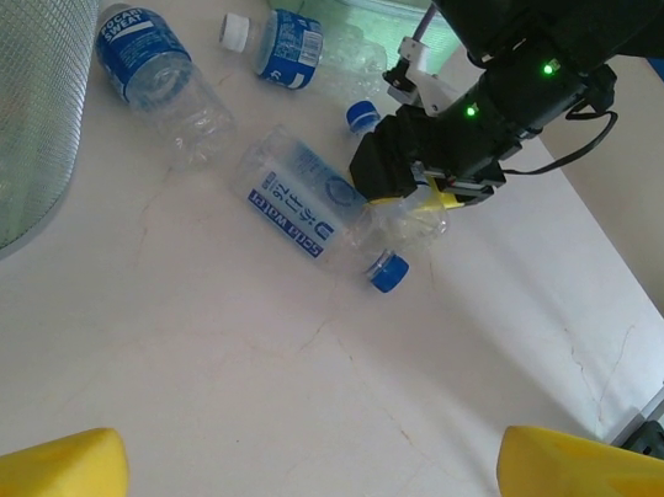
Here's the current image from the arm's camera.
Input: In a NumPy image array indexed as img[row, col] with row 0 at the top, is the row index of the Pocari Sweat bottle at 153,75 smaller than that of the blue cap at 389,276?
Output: yes
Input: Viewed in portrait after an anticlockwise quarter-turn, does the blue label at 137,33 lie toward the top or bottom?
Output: bottom
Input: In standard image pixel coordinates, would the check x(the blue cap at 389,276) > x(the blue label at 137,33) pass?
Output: yes
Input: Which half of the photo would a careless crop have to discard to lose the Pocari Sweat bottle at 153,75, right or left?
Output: left
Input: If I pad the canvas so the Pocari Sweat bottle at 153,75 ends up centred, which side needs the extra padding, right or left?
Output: left
